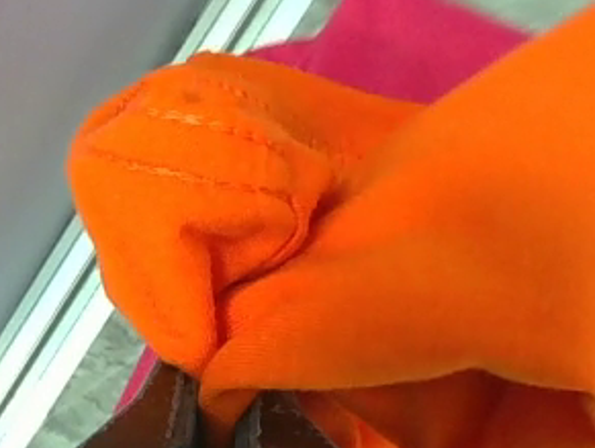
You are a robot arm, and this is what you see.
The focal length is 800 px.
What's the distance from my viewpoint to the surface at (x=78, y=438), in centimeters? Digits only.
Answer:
29.6
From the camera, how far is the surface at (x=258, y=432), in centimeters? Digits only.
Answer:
9.7
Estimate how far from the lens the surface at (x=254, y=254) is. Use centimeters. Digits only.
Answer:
12.2
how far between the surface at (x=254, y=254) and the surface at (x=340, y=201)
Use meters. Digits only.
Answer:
0.020
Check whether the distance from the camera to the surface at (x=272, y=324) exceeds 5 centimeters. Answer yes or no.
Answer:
yes
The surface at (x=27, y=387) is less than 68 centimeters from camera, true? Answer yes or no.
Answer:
yes
